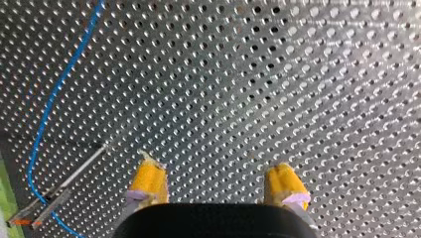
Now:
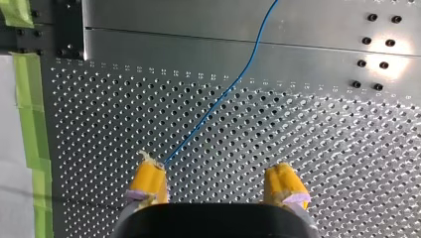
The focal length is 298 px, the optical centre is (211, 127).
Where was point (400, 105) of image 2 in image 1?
out of view
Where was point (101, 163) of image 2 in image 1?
[36, 86]
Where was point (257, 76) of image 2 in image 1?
out of view
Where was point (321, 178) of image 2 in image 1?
[310, 86]
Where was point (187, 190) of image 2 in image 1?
[141, 116]
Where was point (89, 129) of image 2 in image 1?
[13, 42]
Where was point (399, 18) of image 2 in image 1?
out of view
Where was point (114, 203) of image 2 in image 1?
[62, 137]
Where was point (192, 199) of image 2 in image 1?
[149, 127]
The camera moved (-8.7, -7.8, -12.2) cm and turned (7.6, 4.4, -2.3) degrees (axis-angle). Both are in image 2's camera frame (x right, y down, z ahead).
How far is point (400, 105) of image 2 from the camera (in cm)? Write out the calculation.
Same point in image 1: out of view, so can't triangulate
Depth by eye ≈ 42.9 cm
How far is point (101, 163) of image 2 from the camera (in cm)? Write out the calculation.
Same point in image 1: (36, 86)
Lens distortion: small
With the camera's turn undone = (36, 86) rotated by (-7.6, -4.4, 2.3) degrees = (7, 117)
Parallax in x = 7 - 101 = -94 px
Pixels from centre = 7 - 211 = -204 px
Depth = (focal length · move right - pixels from centre · move ahead) / parallax = (298 · (-8.7) - (-204) · (-12.2)) / (-94) = (-2592.6 - 2488.8) / (-94) = -5081.4 / (-94) = 54.1 cm
